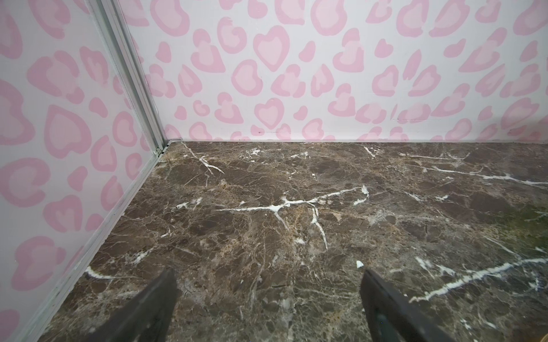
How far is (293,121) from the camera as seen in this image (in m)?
0.49

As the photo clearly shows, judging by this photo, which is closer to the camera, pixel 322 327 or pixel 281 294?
pixel 322 327

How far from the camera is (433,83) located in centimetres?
43.2

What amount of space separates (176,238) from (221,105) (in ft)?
0.99

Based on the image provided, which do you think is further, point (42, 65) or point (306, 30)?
point (306, 30)

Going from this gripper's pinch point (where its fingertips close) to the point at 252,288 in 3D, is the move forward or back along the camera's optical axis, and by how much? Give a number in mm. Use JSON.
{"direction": "forward", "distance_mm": 144}

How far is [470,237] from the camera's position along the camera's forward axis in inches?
11.29

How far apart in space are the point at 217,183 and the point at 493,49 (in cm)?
61.6

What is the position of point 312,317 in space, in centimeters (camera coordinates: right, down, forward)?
(5.2, 15.5, 21.7)

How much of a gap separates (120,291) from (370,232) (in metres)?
0.35

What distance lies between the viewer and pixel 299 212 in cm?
32.2

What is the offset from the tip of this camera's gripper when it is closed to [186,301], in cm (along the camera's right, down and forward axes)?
(-9.4, 9.5, 13.4)

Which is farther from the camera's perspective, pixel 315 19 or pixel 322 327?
pixel 315 19

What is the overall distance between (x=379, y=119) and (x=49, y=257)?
26.58 inches

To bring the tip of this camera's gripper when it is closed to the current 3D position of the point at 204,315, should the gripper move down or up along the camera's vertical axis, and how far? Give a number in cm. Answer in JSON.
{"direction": "down", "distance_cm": 10.3}

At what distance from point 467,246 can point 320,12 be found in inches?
17.06

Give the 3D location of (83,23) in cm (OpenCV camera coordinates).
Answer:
(-30.6, -23.2, 32.0)

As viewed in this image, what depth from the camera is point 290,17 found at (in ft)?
1.20

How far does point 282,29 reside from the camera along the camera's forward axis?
1.232 feet

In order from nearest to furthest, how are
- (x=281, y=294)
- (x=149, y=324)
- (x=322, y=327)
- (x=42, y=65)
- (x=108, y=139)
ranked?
1. (x=149, y=324)
2. (x=322, y=327)
3. (x=281, y=294)
4. (x=42, y=65)
5. (x=108, y=139)

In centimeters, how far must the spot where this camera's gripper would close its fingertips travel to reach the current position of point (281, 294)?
16.7

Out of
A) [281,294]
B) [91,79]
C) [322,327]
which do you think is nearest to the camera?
[322,327]

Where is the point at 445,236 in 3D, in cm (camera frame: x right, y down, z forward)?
(27.1, 9.2, 28.9)

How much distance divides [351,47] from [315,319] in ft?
1.47

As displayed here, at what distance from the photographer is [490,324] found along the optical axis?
0.692 ft

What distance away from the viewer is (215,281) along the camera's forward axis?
0.24 metres

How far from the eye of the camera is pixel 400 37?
38.2 cm
